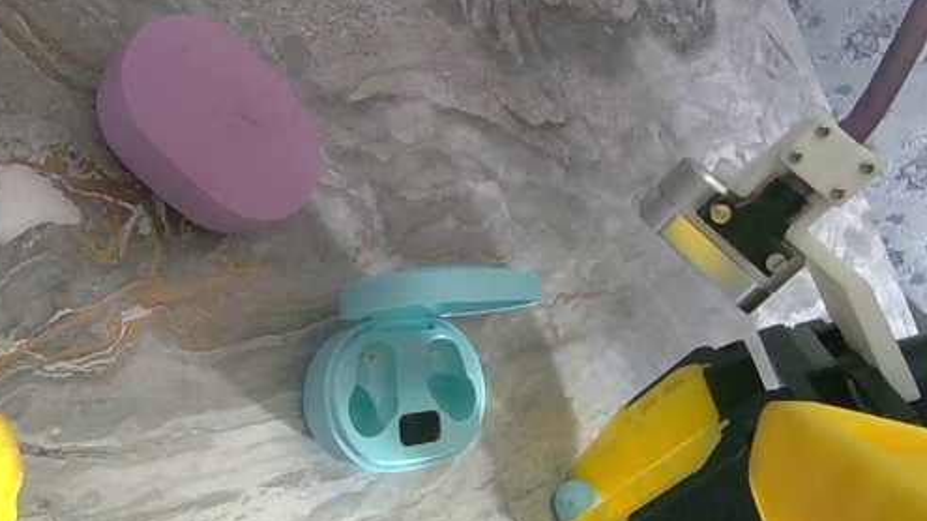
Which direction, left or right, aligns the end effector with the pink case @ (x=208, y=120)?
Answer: Left.
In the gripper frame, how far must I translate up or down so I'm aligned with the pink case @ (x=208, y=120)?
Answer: Up by 7 millimeters.
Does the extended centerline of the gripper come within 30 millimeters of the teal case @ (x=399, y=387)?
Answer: No.
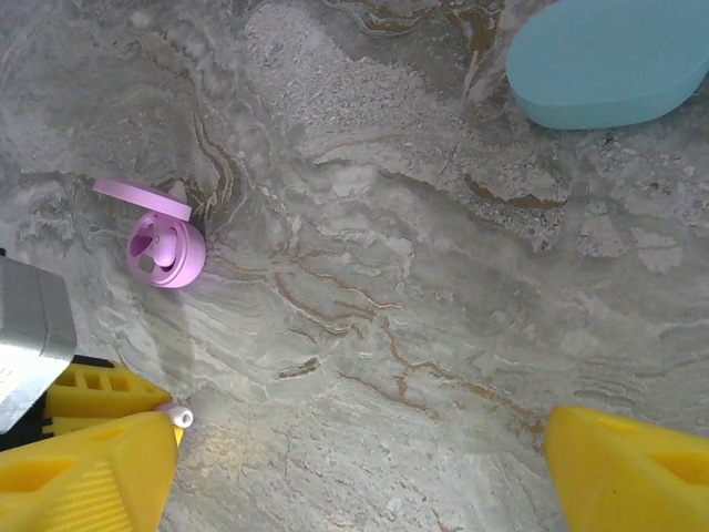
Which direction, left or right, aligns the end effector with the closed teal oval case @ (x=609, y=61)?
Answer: Right.
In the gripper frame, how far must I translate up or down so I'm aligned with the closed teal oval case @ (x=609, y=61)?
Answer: Up by 73 millimeters.
